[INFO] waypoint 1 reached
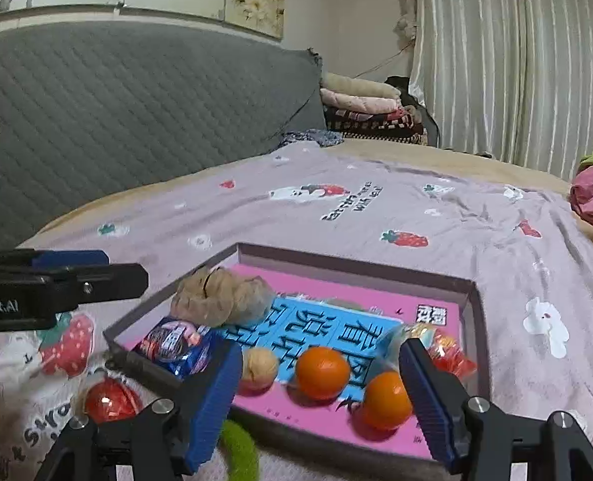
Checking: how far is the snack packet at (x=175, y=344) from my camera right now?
about 0.221 m
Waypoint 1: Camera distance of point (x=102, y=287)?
about 0.128 m
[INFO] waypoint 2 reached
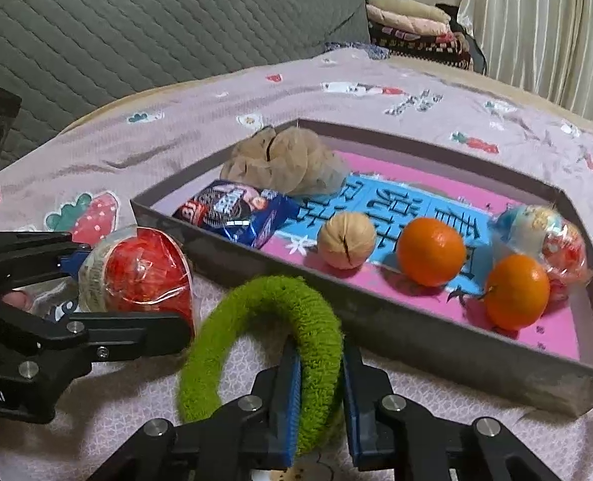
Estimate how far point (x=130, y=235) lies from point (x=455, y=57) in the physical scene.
about 2.014 m
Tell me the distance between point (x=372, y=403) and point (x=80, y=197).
about 0.318 m
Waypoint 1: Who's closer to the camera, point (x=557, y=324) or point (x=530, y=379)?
point (x=530, y=379)
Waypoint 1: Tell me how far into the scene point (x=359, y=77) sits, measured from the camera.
about 2.503 m
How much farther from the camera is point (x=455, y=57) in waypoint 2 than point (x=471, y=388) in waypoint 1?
1.264 m
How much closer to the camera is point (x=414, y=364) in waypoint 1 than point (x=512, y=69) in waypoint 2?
1.710 m
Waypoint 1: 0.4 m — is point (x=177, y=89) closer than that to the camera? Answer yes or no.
no
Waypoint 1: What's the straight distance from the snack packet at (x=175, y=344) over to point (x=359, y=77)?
about 2.851 m
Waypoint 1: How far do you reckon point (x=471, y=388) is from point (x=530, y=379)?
about 0.066 m
